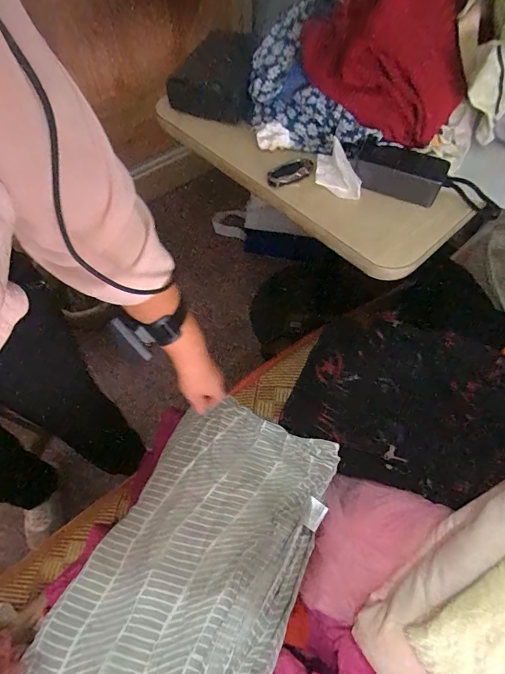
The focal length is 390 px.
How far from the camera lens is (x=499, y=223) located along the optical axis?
76.7 cm

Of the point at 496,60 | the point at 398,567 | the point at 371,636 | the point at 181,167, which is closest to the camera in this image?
the point at 371,636

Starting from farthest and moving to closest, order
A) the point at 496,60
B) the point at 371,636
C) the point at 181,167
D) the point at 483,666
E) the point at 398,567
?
1. the point at 181,167
2. the point at 496,60
3. the point at 398,567
4. the point at 371,636
5. the point at 483,666

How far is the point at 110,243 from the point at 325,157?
0.443 metres

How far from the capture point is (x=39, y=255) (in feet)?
1.266

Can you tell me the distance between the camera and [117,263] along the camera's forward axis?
14.86 inches

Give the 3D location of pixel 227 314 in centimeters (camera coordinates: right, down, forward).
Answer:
(-6.6, -5.5, 98.0)

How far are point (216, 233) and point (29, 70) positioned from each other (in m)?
0.623

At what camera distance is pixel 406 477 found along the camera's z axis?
0.554 metres

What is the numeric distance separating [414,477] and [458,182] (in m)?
0.439

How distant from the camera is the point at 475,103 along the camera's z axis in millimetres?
606

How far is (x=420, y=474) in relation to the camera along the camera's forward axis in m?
0.547

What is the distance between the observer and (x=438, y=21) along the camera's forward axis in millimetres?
582

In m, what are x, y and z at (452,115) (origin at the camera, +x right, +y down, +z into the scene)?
(0.313, -0.348, 0.644)

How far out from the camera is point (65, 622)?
1.659 ft

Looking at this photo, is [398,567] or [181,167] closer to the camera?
[398,567]

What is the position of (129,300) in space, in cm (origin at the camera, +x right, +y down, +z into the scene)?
(-13.6, -4.0, 42.2)

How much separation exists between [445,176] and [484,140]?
102 mm

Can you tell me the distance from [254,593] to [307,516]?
0.410 feet

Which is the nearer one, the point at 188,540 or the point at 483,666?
the point at 483,666

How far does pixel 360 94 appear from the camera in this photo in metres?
0.671

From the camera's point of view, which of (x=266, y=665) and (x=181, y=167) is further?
(x=181, y=167)

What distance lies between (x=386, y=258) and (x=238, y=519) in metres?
0.433
